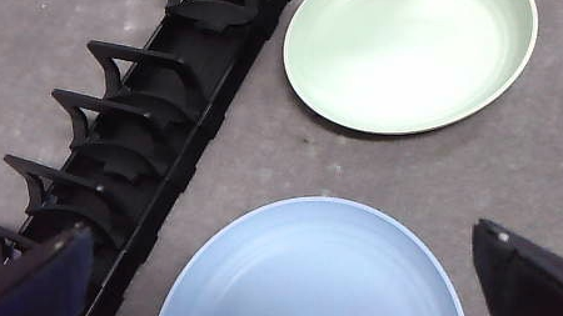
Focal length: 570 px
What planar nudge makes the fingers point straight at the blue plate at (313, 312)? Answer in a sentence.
Slide 0.019 meters to the right and 0.172 meters down.

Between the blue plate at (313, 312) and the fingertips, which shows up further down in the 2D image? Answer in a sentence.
In the 2D image, the blue plate at (313, 312) appears further down.

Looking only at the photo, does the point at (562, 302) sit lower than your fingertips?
Yes.

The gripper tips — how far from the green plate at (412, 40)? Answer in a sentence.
It measures 0.372 meters.

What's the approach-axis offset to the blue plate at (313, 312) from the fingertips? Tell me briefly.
Approx. 0.190 meters.

